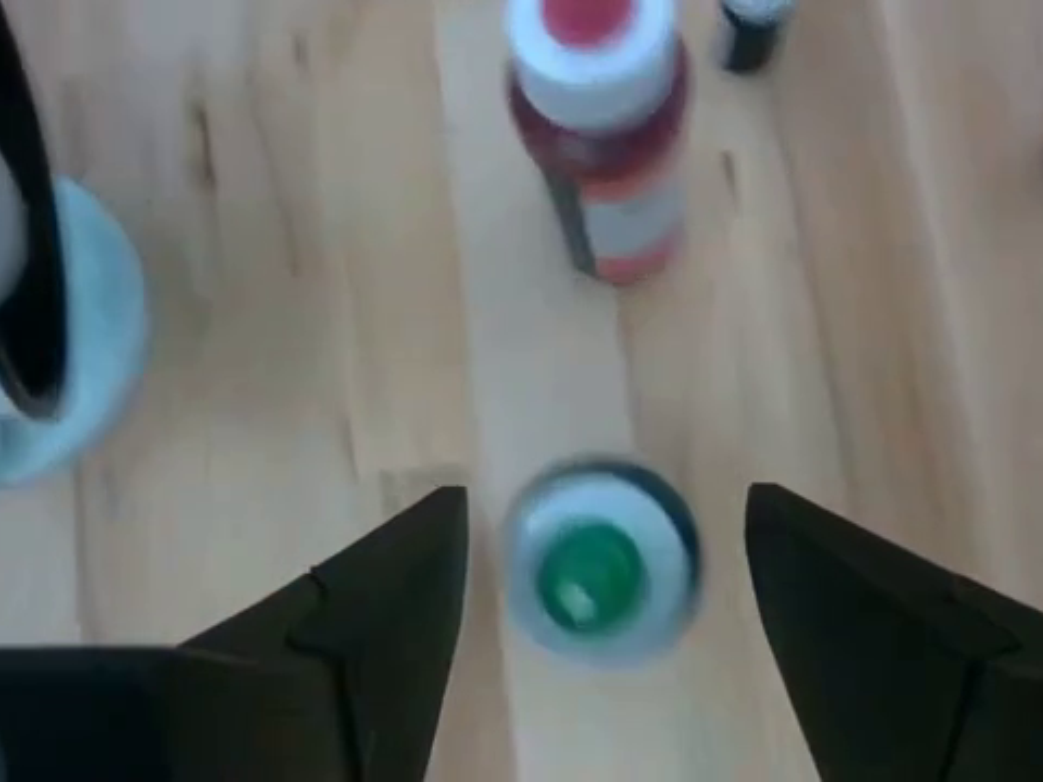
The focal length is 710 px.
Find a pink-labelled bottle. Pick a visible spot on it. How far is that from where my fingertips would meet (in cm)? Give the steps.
Where the fingertips would meet: at (614, 521), depth ~ 11.0 cm
Pink-labelled bottle: at (598, 68), depth ~ 10.9 cm
Forward = object depth - fingertip depth = 10.9 - 11.0 = -0.1 cm
Right of the fingertips ~ -0.2 cm
Down from the fingertips ~ -7.1 cm
Total distance = sqrt(forward**2 + right**2 + down**2) = sqrt((-0.1)**2 + (-0.2)**2 + (-7.1)**2) = 7.1 cm
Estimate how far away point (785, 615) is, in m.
0.091
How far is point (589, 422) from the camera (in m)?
0.199
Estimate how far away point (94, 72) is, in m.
0.236
